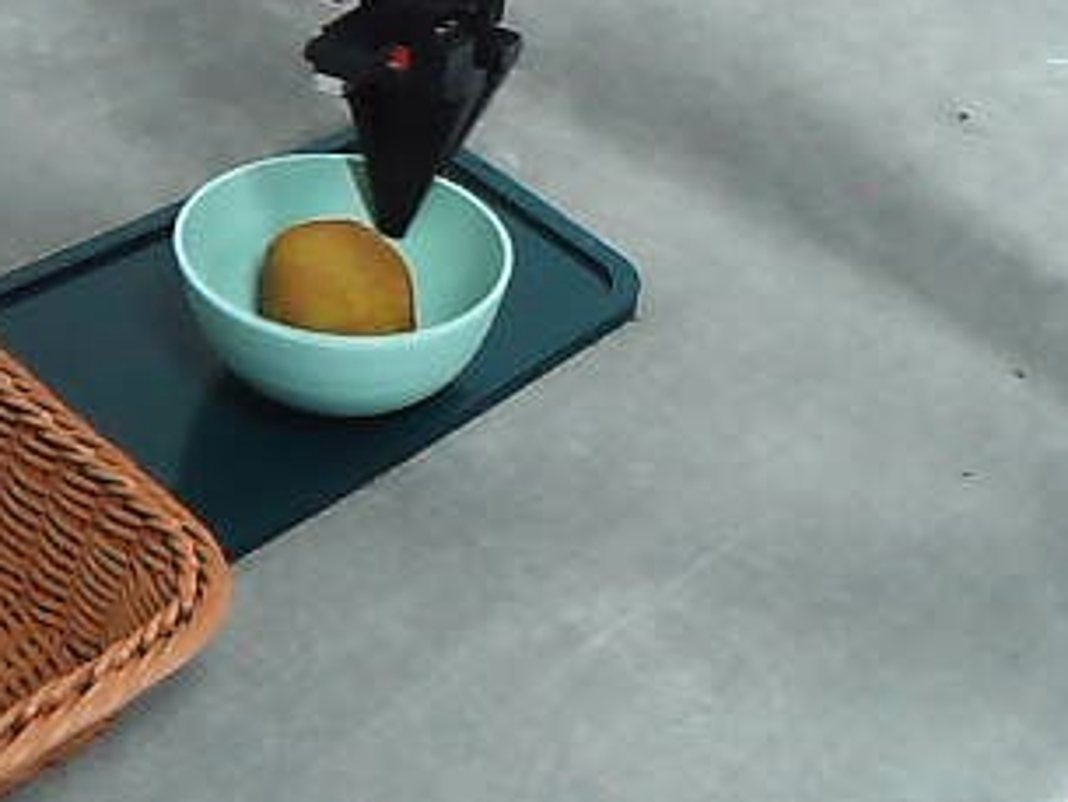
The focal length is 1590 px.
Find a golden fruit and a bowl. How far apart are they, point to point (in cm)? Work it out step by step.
Golden fruit: pixel (334, 274), depth ≈ 57.1 cm
Bowl: pixel (239, 253), depth ≈ 60.0 cm
Difference across the image ≈ 4.2 cm
Depth difference = 60.0 − 57.1 = 2.9 cm
Straight-line distance = √(difference across the image² + depth difference²) = √(4.2² + 2.9²) = 5.1 cm
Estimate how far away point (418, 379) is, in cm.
56.2
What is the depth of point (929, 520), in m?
0.60
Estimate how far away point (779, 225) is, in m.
0.72
